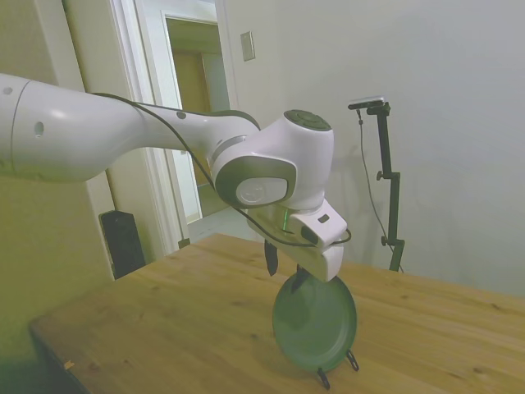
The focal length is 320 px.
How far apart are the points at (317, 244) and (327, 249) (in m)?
0.021
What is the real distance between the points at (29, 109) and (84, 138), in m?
0.053
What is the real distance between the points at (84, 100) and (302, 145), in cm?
26.0
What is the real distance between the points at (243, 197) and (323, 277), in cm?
20.4
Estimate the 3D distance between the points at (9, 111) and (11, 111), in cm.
0.1
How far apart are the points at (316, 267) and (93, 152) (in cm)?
36.4
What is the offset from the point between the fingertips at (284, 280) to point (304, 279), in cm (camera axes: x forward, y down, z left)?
-4.7, -1.4, -3.5
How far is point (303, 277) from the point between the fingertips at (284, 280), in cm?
7.2
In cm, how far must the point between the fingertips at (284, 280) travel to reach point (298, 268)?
8.1
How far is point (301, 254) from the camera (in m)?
0.545
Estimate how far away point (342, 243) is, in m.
0.513
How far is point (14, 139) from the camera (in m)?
0.319
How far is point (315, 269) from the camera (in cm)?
53.3
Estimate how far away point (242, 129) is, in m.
0.469
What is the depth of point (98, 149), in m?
0.358
